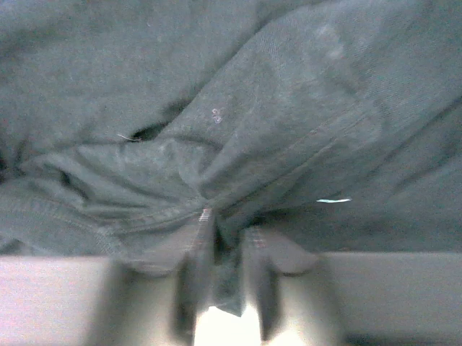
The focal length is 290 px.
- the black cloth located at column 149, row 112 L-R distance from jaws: 39 millimeters left.
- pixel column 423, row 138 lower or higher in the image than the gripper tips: Higher.
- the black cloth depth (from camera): 139 millimeters.
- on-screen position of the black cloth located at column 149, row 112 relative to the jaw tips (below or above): Above.
